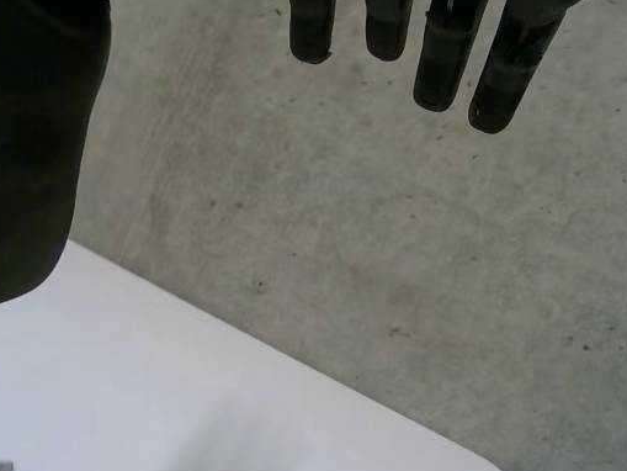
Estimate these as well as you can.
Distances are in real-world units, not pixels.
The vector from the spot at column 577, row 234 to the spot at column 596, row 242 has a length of 26 millimetres.
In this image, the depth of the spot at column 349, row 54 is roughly 627 millimetres.
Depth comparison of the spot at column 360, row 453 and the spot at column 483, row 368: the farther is the spot at column 483, row 368.
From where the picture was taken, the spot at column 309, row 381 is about 667 millimetres away.
